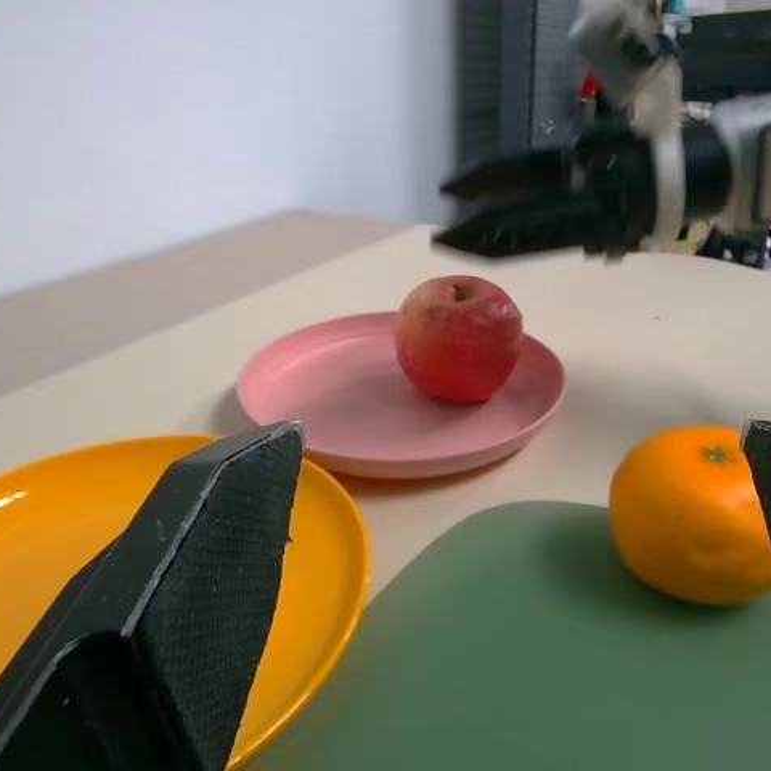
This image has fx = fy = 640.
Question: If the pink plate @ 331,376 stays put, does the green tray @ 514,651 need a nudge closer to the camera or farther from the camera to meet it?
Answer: farther

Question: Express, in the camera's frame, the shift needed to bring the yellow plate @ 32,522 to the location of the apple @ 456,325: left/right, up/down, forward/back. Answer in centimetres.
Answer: 18.6 right, 9.5 up, 7.7 forward

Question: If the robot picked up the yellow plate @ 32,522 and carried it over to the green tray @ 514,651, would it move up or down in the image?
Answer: down

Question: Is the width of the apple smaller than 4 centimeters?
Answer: No.

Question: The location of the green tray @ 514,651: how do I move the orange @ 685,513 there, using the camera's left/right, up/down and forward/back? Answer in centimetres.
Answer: 6.1 left, 4.9 down, 0.1 back

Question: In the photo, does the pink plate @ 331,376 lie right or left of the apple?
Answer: left

